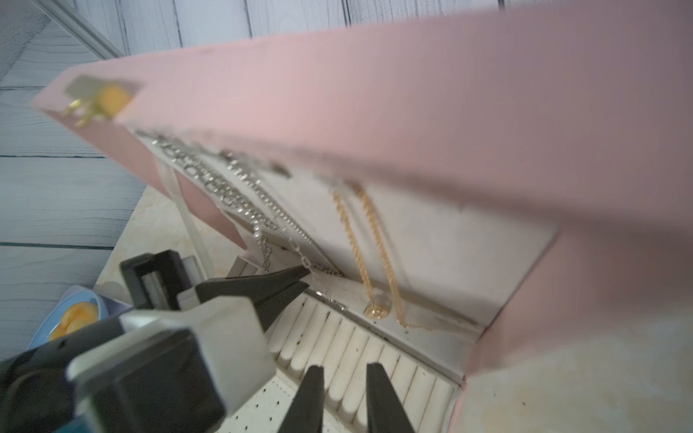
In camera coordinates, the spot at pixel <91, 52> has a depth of 48.0 cm.
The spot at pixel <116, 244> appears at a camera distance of 54.8 cm.
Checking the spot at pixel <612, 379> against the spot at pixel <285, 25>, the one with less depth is the spot at pixel <612, 379>.
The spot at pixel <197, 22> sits 42.7 cm from the camera.
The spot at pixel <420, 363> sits 17.5 cm from the camera.
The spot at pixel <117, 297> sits 43.3 cm from the camera.
